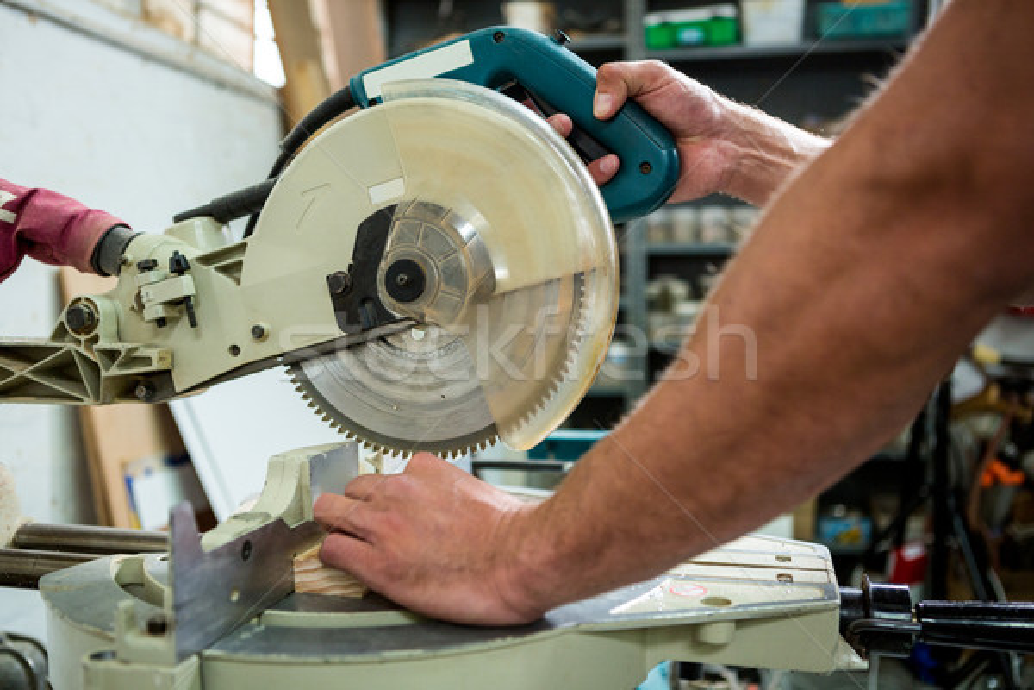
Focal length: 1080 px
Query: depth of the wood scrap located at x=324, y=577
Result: 781 mm
